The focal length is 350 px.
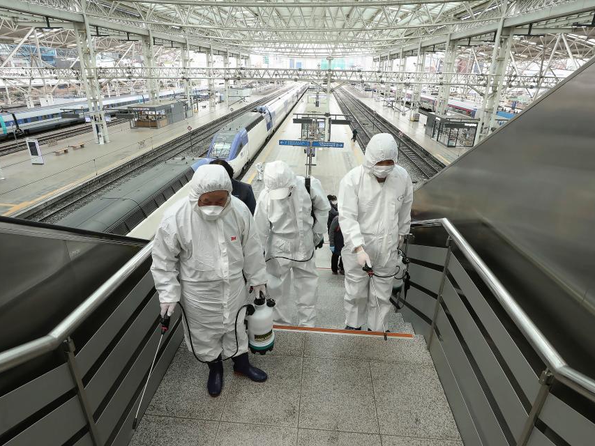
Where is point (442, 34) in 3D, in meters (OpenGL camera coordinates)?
(8.77, 11.40, -20.83)

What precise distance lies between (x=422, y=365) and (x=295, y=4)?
13.2 meters

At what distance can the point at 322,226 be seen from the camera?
11.5ft

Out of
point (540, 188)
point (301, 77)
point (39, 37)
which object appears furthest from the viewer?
point (39, 37)

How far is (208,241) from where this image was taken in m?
2.20

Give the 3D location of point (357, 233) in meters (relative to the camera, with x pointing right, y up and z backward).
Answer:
(0.49, -0.09, -2.82)

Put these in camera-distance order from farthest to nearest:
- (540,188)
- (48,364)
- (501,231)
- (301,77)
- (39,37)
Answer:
(39,37) → (301,77) → (501,231) → (540,188) → (48,364)

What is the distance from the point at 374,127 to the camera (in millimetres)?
24950

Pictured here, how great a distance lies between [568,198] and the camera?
1566mm

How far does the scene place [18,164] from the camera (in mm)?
13598

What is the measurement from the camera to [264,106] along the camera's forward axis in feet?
67.0

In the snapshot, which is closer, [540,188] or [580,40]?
[540,188]

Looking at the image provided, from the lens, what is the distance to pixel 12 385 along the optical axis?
126 cm

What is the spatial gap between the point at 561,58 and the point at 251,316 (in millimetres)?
30532

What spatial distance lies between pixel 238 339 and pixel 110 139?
1953cm

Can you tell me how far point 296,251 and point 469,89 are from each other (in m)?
43.0

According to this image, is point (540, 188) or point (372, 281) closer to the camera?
point (540, 188)

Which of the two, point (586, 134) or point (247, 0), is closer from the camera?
point (586, 134)

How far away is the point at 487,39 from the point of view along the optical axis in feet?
59.6

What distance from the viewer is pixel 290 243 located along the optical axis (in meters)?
3.34

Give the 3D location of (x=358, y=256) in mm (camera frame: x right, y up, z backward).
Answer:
(493, -271, -2768)

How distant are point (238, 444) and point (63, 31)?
102ft

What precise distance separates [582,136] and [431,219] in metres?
1.73
